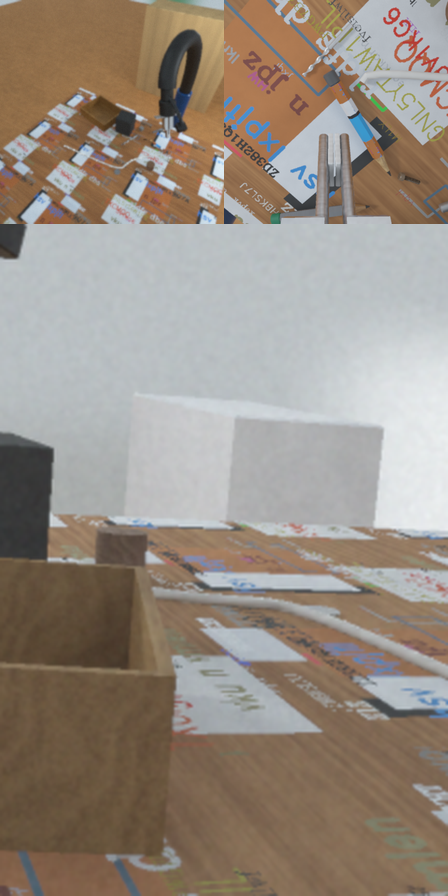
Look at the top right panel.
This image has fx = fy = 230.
(1) The pencil at [355, 118] closer than 0.08 m to the lens?
Solution: no
(2) Give the depth of the bolt at [404, 177] relative to the camera. A rough figure will do. Answer in a sentence.
Solution: The camera is 0.21 m from the bolt at [404, 177].
(3) dist the spot at pixel [388, 17] to the pencil at [355, 118]? A rough figure will do. Tell me briefly.
Solution: 0.08 m
